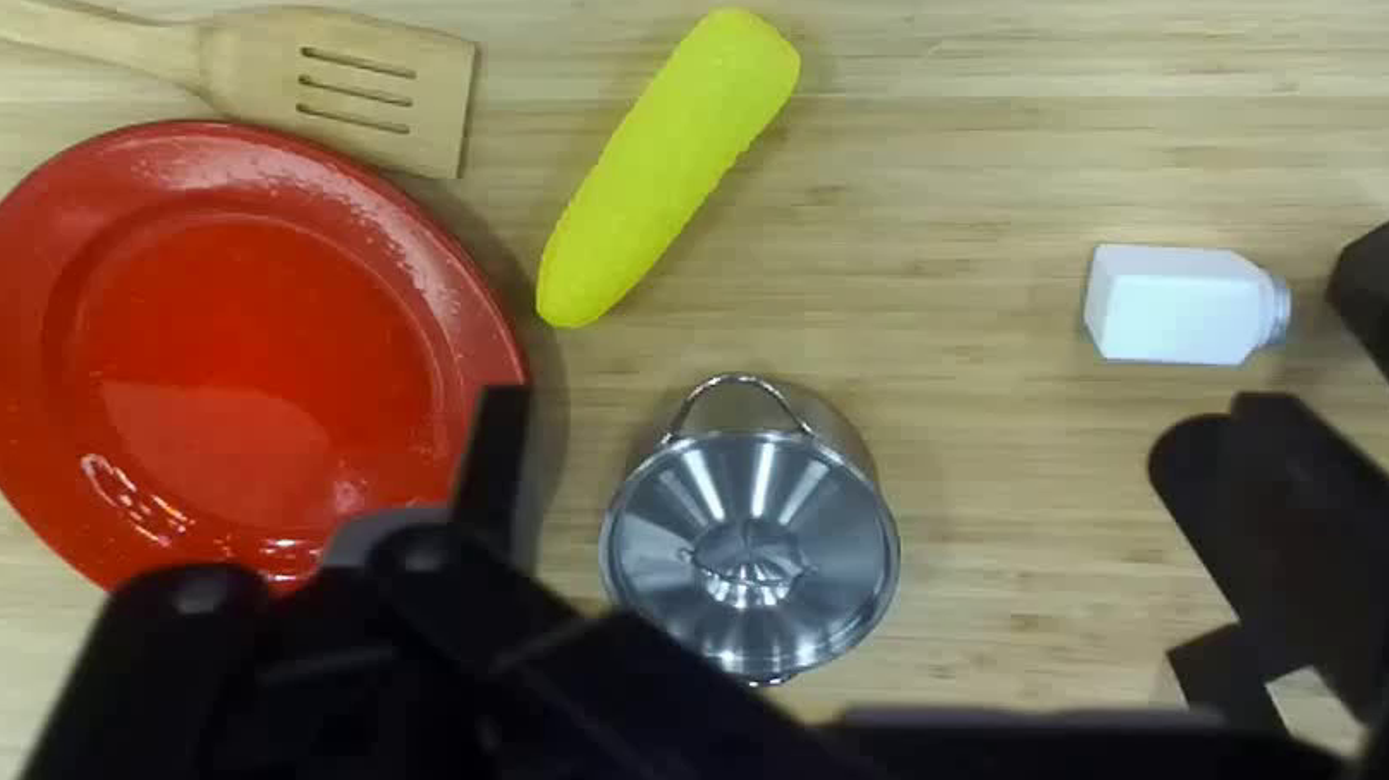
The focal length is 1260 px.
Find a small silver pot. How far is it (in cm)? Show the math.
Position in the image: (748, 530)
Endpoints: (645, 455), (887, 606)
Size in the image = sqrt((887 - 645)^2 + (606 - 455)^2) = 285 px
True size: about 11.9 cm
Depth = focal length * true size / size in the image = 1260 * 11.9 / 285 = 52.6 cm
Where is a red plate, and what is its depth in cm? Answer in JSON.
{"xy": [229, 323], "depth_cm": 55.0}
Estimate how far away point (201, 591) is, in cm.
10.6
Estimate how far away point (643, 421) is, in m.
0.56
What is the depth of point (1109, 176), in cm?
49.5
